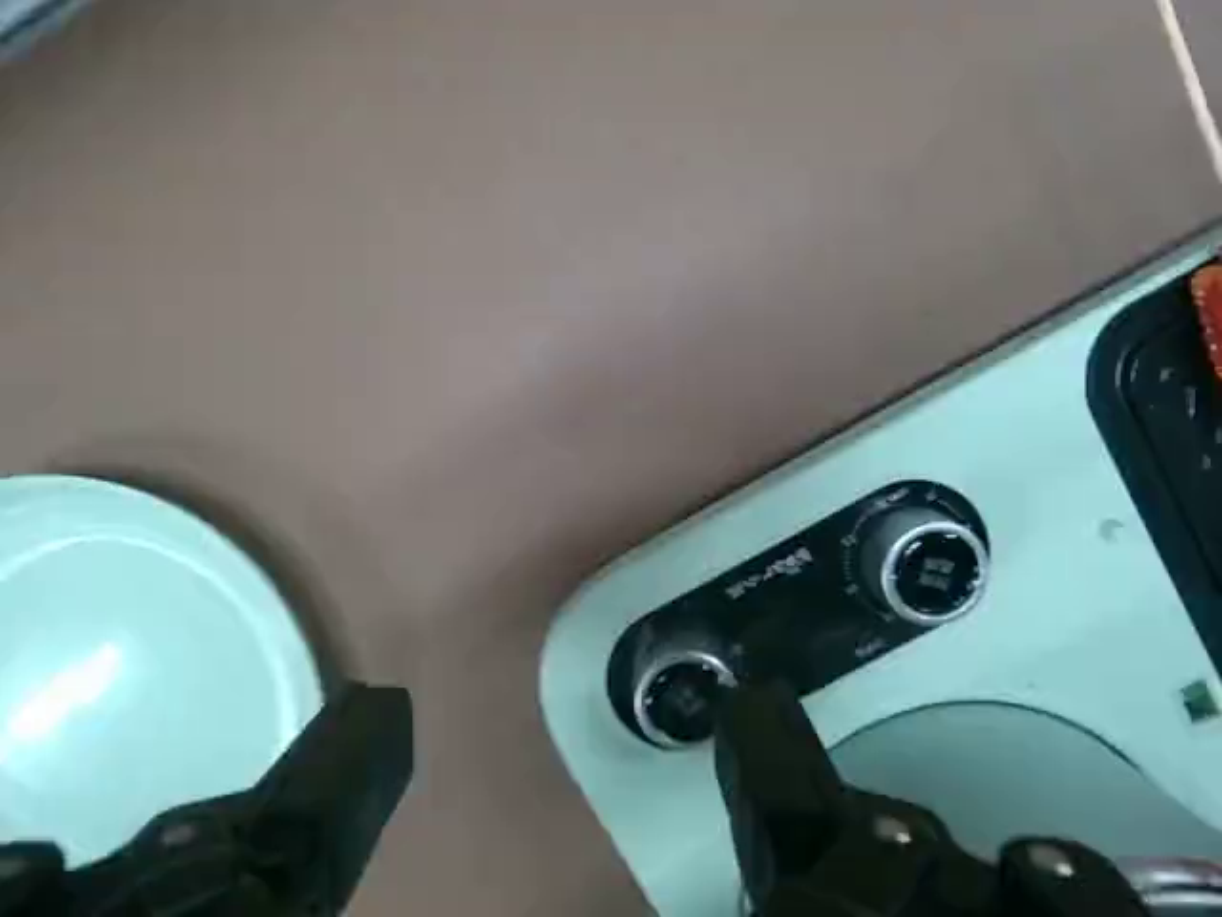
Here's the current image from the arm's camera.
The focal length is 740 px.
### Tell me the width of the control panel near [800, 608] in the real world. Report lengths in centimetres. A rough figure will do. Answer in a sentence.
For the control panel near [800, 608], the width is 5 cm.

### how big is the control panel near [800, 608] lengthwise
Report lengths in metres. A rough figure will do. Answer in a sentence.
The maximum extent of the control panel near [800, 608] is roughly 0.13 m.

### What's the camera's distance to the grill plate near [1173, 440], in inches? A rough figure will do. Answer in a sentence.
Along the camera's viewing axis, the grill plate near [1173, 440] is 9 in out.

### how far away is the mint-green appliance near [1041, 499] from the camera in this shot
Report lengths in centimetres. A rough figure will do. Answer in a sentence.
The estimated depth of the mint-green appliance near [1041, 499] from the camera is 22 cm.

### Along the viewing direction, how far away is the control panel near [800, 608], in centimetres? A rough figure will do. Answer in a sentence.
From the lens, the control panel near [800, 608] is about 23 cm away.

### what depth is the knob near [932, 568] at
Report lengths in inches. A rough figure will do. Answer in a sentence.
The estimated depth of the knob near [932, 568] from the camera is 8 in.

